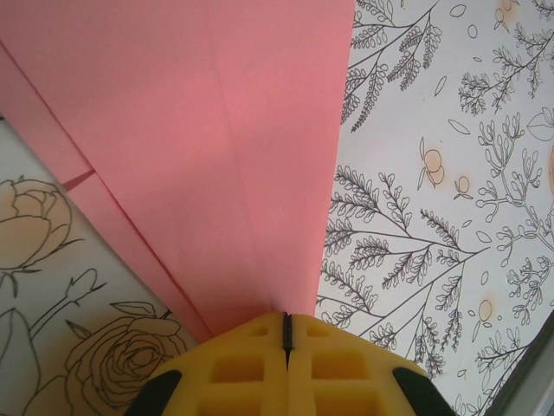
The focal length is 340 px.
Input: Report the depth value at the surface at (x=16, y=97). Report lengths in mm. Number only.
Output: 68
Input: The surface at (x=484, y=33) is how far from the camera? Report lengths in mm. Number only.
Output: 143
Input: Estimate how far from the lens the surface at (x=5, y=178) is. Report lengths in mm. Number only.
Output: 67
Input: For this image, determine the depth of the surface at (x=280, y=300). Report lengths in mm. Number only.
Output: 95
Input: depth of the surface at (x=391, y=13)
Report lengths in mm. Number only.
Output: 117
